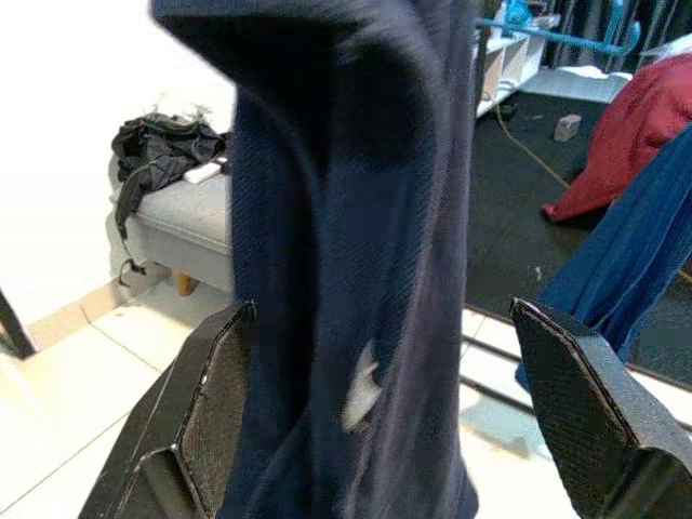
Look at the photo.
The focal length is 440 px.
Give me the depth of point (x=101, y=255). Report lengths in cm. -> ~110.6cm.
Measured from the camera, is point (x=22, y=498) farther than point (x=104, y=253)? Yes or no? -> No.
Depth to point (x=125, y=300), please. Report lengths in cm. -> ~119.8cm.
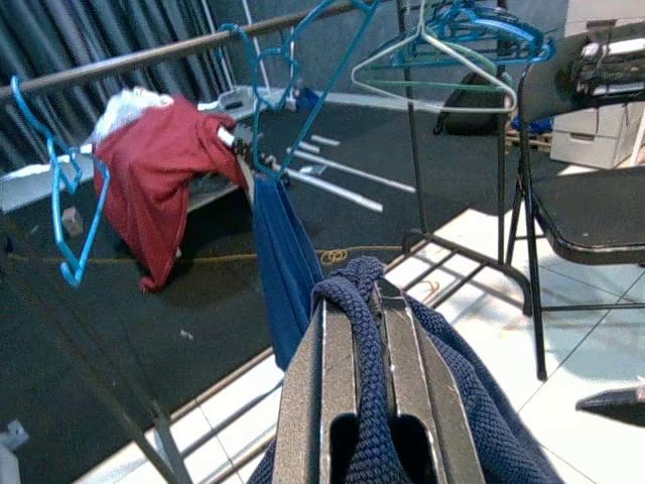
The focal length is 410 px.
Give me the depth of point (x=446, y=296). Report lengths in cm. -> ~117.9cm.
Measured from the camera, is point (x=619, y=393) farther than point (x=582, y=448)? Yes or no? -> No.
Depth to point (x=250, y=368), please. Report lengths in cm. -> ~120.8cm.
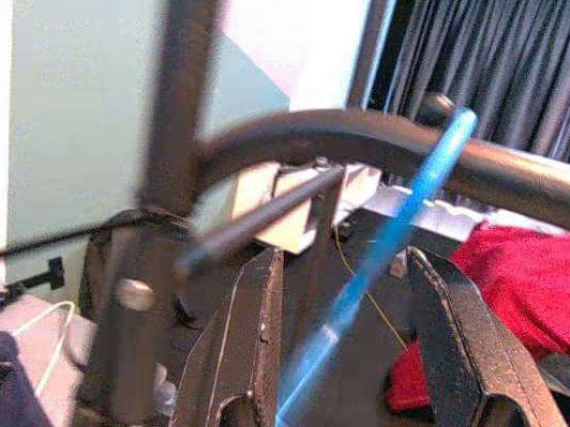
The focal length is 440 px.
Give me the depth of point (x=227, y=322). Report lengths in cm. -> ~8.3cm.
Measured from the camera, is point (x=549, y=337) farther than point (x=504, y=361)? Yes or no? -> Yes.
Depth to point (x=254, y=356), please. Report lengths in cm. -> ~7.4cm.
